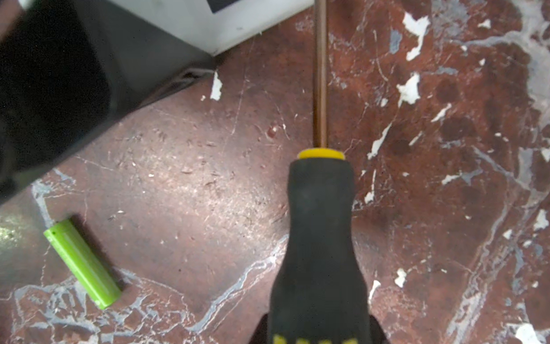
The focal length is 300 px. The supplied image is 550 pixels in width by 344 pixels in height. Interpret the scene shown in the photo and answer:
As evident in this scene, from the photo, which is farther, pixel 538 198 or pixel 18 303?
pixel 18 303

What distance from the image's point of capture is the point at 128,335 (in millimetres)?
171

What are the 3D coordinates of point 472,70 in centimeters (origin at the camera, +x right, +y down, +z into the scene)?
(8.2, -4.0, 11.3)

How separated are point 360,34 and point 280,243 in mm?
94

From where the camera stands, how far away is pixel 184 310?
16.2 centimetres

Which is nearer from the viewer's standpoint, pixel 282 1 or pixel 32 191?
pixel 282 1

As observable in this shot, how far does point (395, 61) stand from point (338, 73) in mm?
24

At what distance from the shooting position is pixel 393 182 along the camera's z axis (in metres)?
0.129

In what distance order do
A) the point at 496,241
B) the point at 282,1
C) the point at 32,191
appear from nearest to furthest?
the point at 282,1 < the point at 496,241 < the point at 32,191

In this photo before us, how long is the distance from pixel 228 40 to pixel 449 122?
0.313ft

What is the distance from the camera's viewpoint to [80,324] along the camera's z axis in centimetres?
17.4

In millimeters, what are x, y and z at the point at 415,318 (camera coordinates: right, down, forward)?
(69, 67, 142)

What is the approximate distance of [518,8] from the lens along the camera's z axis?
0.346ft

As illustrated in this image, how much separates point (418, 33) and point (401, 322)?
0.412 feet

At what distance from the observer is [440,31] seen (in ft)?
0.369

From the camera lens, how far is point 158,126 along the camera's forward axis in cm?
14.2

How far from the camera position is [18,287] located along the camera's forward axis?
0.174 m

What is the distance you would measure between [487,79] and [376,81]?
0.046 meters

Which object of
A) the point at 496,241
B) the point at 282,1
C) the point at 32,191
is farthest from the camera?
the point at 32,191

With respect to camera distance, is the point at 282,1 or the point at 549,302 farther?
the point at 549,302

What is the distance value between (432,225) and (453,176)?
0.075ft

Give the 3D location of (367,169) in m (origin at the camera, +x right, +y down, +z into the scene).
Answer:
(0.042, -0.001, 0.130)

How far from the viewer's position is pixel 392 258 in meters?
0.137
